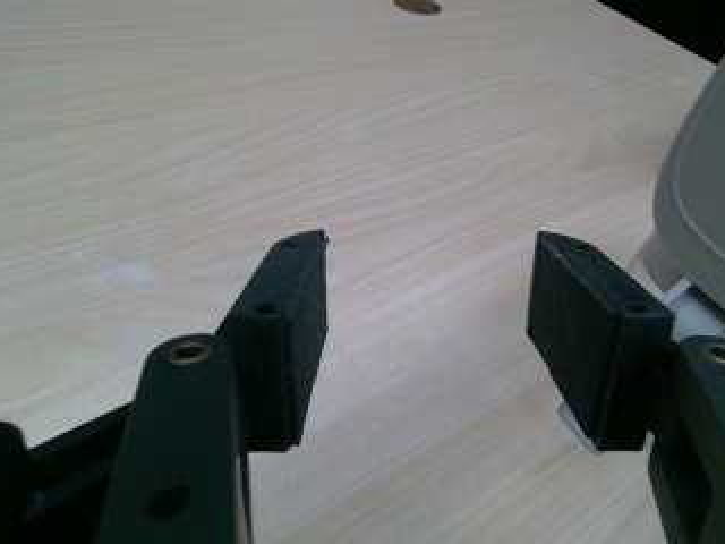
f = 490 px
### Tell me by how much the surface at (390, 483) is farther from the camera than the surface at (234, 502).
About 13.7 cm

### Tell me by how much the surface at (152, 171) is farther from the camera than the surface at (683, 143).
About 16.2 cm

### Tell me by how much the surface at (343, 141) is farther from the camera than the surface at (601, 282).
About 24.2 cm

### How far off is the surface at (481, 168) from whoever took this picture?
About 32.5 cm

### Straight-line distance, the surface at (481, 168) to the surface at (683, 143)?
About 19.9 cm

